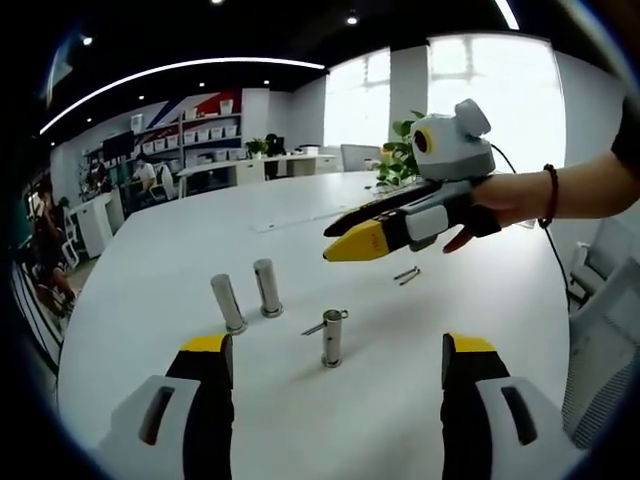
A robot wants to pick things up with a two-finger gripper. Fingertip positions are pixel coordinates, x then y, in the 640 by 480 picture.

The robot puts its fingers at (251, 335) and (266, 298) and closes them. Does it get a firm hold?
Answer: No

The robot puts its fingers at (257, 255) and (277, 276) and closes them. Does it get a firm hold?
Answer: No

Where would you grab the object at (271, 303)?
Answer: [[259, 302], [276, 274]]

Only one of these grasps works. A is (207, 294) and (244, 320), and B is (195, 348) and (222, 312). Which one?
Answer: A

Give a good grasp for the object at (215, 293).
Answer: [[208, 309], [246, 297]]

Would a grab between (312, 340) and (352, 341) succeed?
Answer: Yes

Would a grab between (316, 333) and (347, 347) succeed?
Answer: Yes

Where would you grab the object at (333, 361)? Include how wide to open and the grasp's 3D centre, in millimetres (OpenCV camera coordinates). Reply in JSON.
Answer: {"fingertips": [[312, 331], [351, 349]], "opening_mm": 36, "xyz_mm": [-1, 78, 158]}

